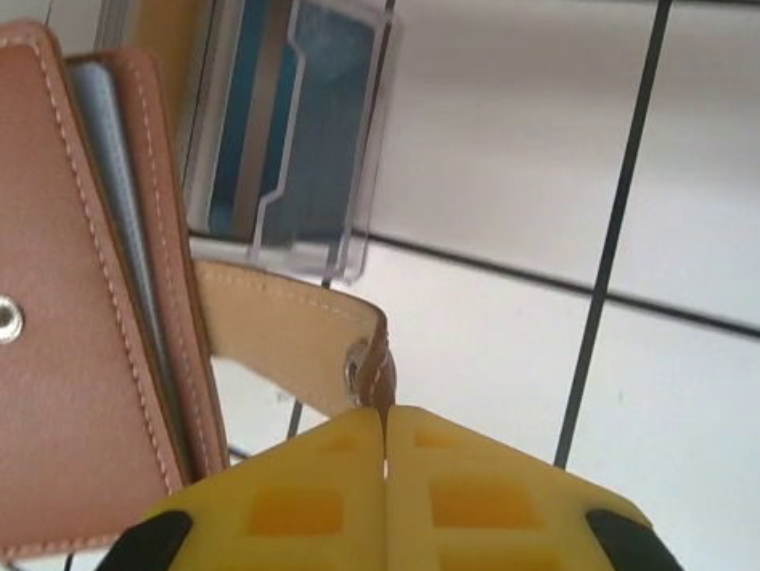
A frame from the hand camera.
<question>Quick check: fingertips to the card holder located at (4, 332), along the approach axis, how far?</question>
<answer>2.9cm in the pointing direction.</answer>
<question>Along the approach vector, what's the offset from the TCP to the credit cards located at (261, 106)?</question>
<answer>Around 13.9cm to go.</answer>
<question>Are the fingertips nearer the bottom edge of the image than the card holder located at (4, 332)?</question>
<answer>Yes.</answer>
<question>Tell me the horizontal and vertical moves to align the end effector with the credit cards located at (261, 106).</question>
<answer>Adjust 4.0cm to the left and 0.8cm up.</answer>
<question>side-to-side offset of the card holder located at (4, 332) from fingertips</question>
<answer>I'd say 7.3cm to the left.</answer>
